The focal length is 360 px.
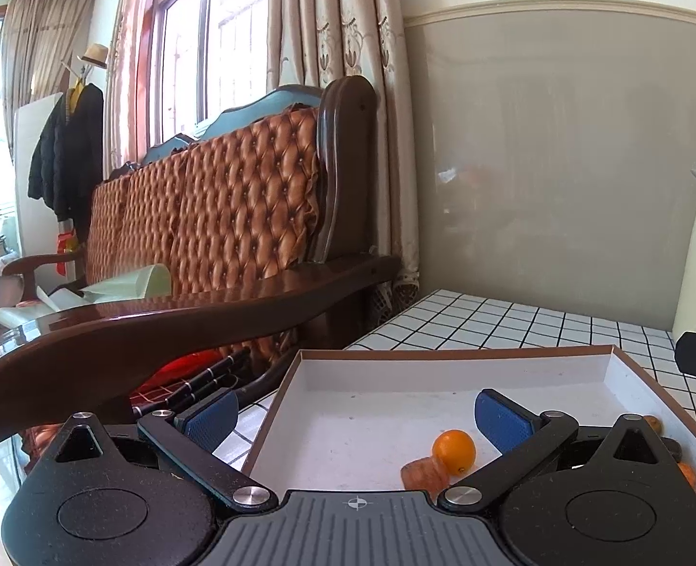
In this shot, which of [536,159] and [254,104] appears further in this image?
[254,104]

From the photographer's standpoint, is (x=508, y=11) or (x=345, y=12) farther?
(x=345, y=12)

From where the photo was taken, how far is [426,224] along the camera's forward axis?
68.2cm

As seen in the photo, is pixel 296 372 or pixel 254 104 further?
pixel 254 104

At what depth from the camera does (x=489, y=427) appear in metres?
0.12

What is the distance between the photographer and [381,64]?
1.966 ft

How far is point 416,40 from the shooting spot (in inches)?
23.31

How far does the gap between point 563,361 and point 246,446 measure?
0.31m

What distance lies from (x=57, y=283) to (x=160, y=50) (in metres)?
1.46

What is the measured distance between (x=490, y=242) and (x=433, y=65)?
14.16 inches

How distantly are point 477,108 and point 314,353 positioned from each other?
51.5 centimetres

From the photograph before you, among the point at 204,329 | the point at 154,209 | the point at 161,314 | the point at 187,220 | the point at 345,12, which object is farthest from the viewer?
the point at 154,209

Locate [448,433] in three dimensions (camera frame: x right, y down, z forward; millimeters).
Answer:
(70, 104, 228)

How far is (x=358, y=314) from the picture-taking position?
0.61 metres

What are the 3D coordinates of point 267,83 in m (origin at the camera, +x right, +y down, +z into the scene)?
(-0.189, -0.466, 0.739)

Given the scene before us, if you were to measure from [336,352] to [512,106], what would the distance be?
0.51 meters

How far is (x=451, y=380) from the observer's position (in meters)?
0.33

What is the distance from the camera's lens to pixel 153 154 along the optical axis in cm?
108.9

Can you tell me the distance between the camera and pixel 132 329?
0.886ft

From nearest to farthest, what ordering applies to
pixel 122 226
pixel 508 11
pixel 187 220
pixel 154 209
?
1. pixel 508 11
2. pixel 187 220
3. pixel 154 209
4. pixel 122 226

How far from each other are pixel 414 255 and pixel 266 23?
0.66 m

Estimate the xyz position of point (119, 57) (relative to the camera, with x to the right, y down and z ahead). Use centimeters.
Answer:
(-116.3, -116.4, 129.5)

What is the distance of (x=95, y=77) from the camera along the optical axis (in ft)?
5.00
